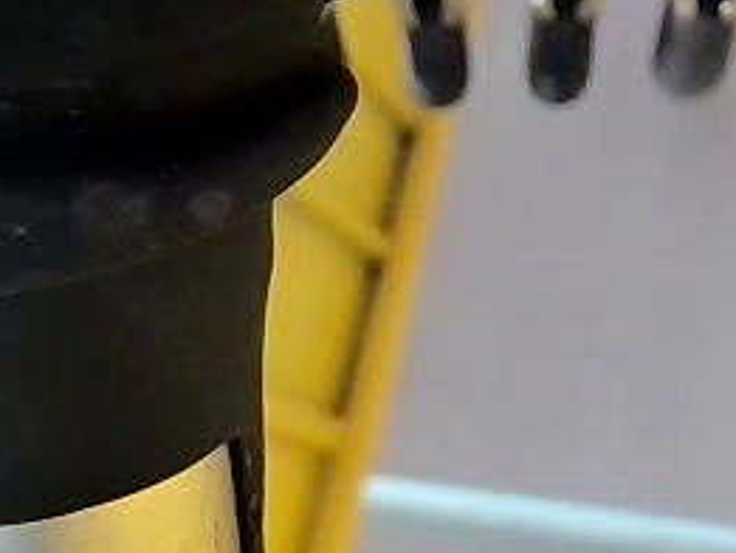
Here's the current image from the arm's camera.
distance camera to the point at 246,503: 6.9 cm
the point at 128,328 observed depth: 5.8 cm
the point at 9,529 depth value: 6.0 cm
